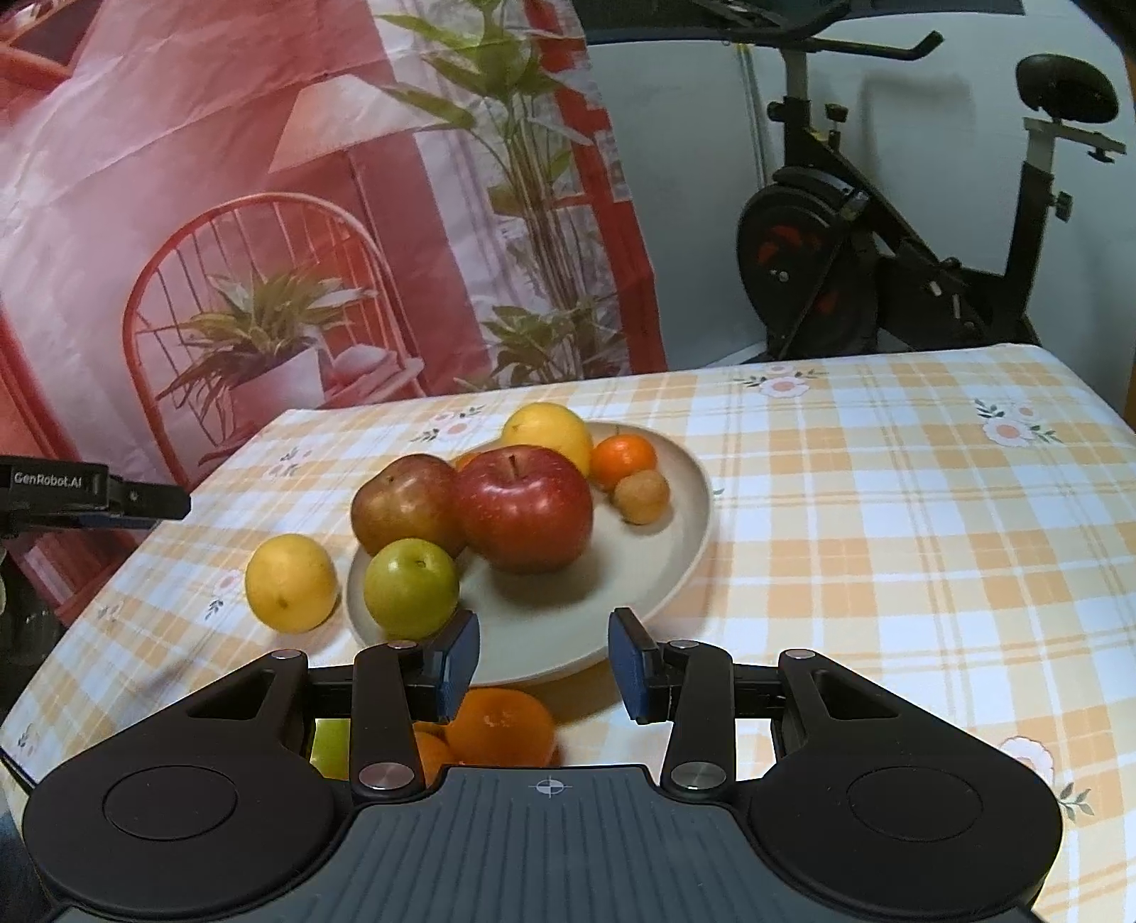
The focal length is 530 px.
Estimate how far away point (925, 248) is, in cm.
68.6
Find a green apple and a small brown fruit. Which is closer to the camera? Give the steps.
Green apple: pixel (410, 588), depth ≈ 22.5 cm
Small brown fruit: pixel (641, 498), depth ≈ 26.6 cm
Depths: 22.5 < 26.6
Answer: green apple
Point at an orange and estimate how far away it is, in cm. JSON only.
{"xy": [501, 732], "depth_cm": 17.0}
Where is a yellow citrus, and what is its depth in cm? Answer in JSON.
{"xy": [549, 432], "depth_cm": 28.4}
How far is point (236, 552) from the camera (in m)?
0.393
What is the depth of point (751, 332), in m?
1.499
